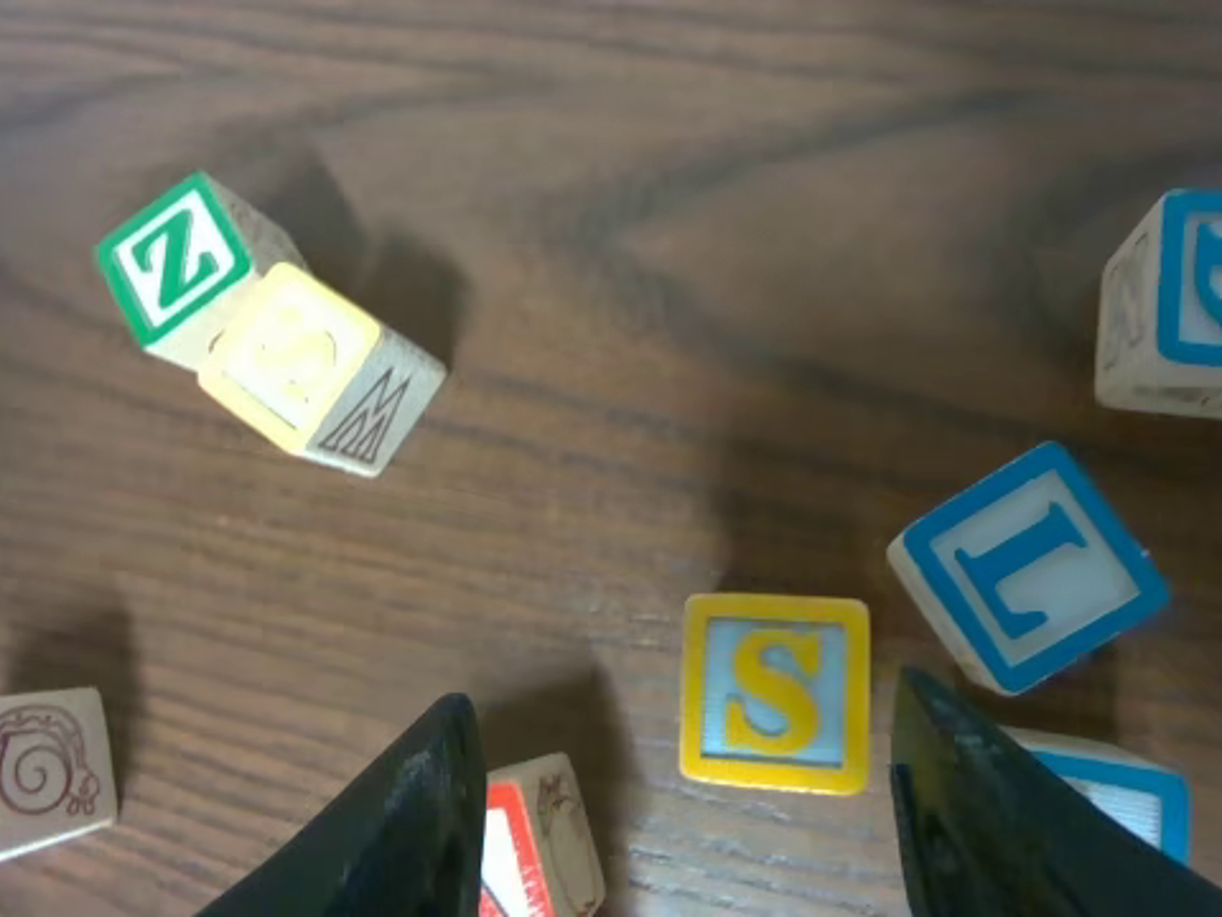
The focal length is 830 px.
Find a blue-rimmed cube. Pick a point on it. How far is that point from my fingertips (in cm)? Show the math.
Where the fingertips would meet: pixel (659, 758), depth ≈ 9.5 cm
Blue-rimmed cube: pixel (1029, 574), depth ≈ 12.8 cm
Ahead = object depth - fingertip depth = 12.8 - 9.5 = 3.3 cm
Right of the fingertips ≈ 5.8 cm
Down from the fingertips ≈ -1.6 cm
Total distance = sqrt(ahead^2 + right^2 + down^2) = sqrt(3.3^2 + 5.8^2 + (-1.6)^2) = 6.9 cm
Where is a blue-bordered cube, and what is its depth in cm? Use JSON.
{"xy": [1136, 790], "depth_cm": 12.0}
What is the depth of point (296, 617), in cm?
18.3
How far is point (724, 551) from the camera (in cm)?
16.8
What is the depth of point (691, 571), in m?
0.169
